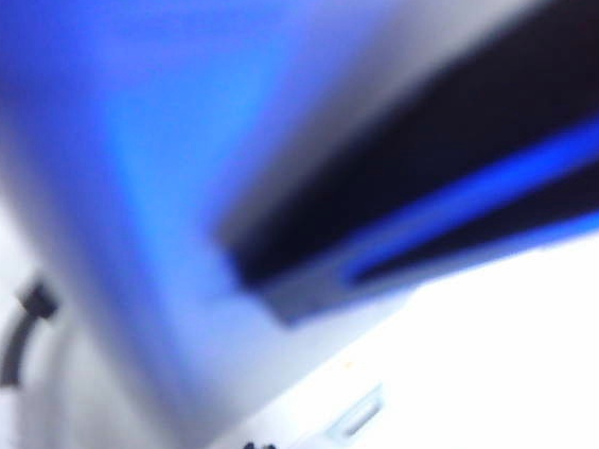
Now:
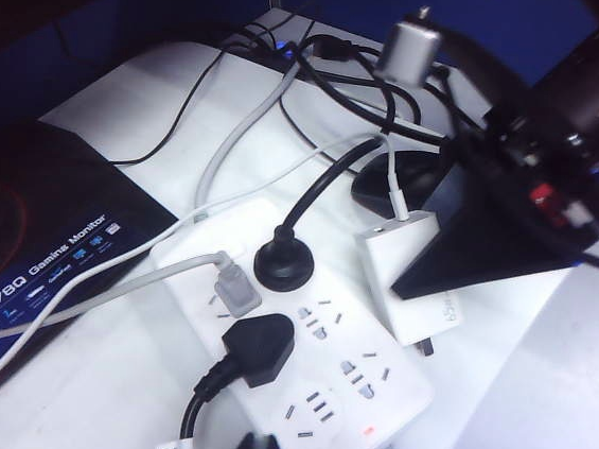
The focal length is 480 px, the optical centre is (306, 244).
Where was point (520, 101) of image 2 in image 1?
moved
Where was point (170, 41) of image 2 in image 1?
out of view
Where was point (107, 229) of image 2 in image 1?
out of view
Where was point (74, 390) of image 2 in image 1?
out of view
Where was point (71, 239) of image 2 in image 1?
out of view
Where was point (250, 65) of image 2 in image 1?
out of view
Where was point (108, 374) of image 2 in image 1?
out of view
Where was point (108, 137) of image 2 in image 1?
out of view
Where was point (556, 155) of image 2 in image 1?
moved
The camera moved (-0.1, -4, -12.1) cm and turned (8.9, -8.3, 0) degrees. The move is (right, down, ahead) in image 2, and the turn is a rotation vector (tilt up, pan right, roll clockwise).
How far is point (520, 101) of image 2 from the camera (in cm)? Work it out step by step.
Match in image 1: it moved, so can't triangulate
Depth by eye ≈ 22.1 cm
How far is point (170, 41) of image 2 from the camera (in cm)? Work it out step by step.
Match in image 1: out of view, so can't triangulate
Depth by eye ≈ 53.5 cm
